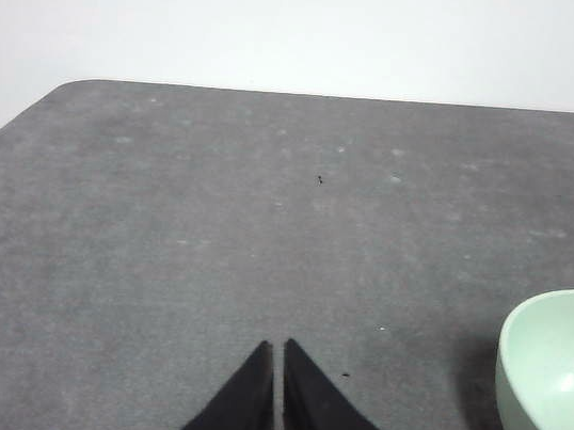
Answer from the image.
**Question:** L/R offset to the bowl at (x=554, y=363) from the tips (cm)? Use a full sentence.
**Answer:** With respect to the gripper tips, the lateral displacement of the bowl at (x=554, y=363) is 14.5 centimetres to the right.

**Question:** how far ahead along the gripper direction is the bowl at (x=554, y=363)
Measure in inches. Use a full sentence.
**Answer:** The forward distance from the fingertips along the approach axis to the bowl at (x=554, y=363) is 4.5 inches.

